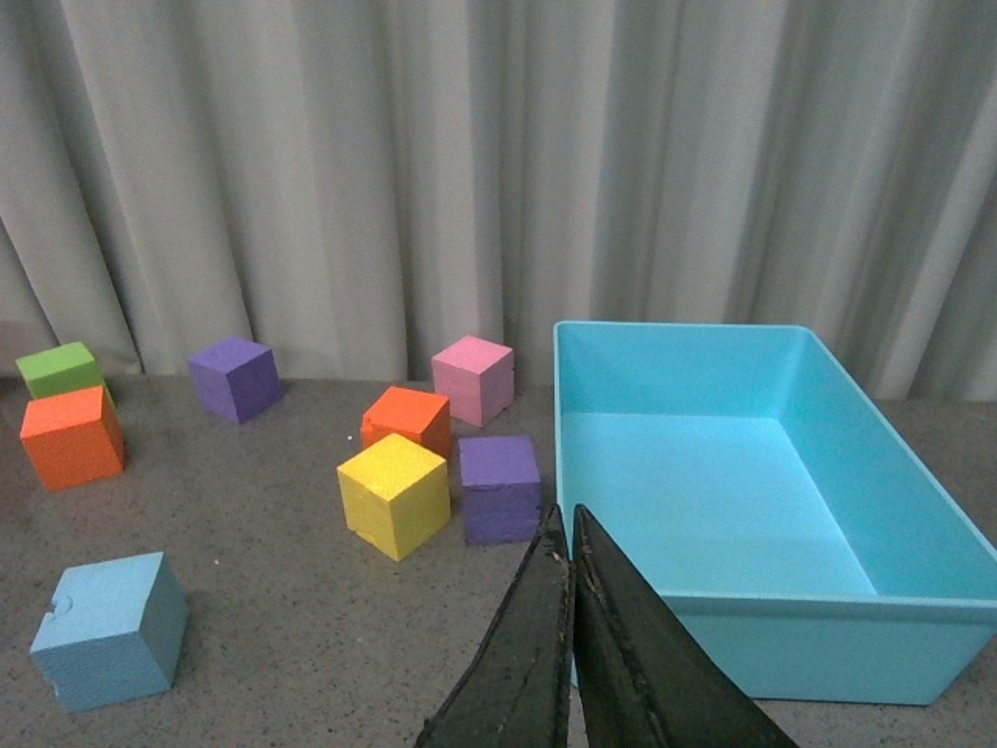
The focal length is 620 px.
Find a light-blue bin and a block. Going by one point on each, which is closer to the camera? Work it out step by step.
Light-blue bin: at (807, 549), depth ~ 47.6 cm
Block: at (105, 647), depth ~ 34.7 cm
Comparison: 34.7 < 47.6
Closer: block
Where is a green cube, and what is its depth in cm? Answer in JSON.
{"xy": [59, 370], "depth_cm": 61.5}
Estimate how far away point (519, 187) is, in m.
0.64
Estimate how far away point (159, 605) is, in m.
0.38
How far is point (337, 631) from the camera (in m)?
0.41
